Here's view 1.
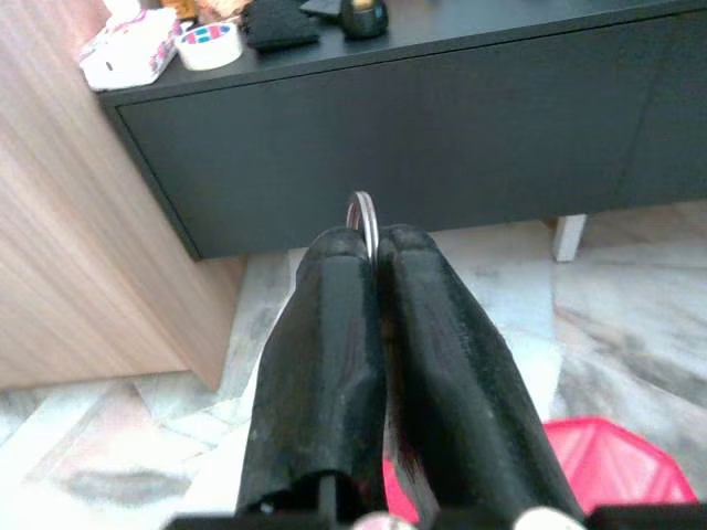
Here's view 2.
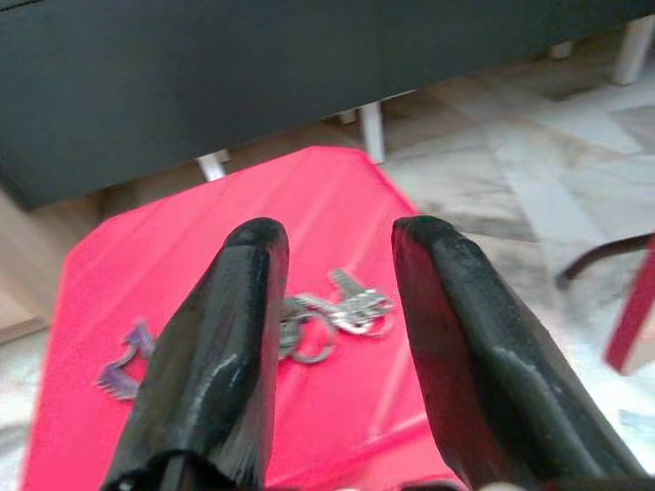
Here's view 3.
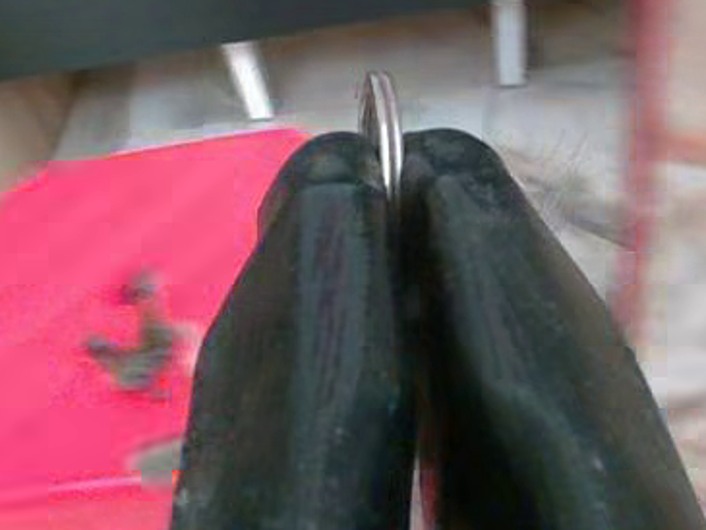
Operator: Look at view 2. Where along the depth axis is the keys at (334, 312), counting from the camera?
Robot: 22.4 cm
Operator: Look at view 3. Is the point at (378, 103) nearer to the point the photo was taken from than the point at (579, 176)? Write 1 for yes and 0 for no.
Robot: 1
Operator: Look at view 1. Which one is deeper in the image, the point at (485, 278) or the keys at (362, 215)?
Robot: The point at (485, 278)
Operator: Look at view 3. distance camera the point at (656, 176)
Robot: 31.1 cm
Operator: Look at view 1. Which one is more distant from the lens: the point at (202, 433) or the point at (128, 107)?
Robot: The point at (202, 433)
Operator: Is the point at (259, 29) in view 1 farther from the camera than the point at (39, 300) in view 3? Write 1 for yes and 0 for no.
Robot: 1
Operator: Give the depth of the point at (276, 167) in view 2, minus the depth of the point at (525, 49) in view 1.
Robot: -22.7 cm
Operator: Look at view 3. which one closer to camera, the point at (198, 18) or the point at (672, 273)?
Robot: The point at (672, 273)
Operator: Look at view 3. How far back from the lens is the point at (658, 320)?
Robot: 38.5 cm
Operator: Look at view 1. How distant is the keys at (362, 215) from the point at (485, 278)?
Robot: 96.2 cm
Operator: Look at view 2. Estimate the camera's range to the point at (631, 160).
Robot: 90.8 cm
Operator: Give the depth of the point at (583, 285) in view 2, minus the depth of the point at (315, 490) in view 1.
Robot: 66.7 cm
